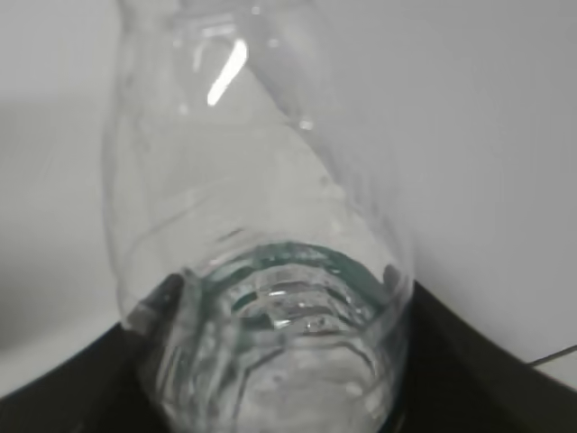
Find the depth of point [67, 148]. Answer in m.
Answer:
0.264 meters
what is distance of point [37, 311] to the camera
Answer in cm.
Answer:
20.9 centimeters
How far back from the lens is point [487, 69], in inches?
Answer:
10.4 inches
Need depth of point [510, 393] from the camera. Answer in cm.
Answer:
6.6 centimeters
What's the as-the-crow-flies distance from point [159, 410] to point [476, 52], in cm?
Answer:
26.0 centimeters
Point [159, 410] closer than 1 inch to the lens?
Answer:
no
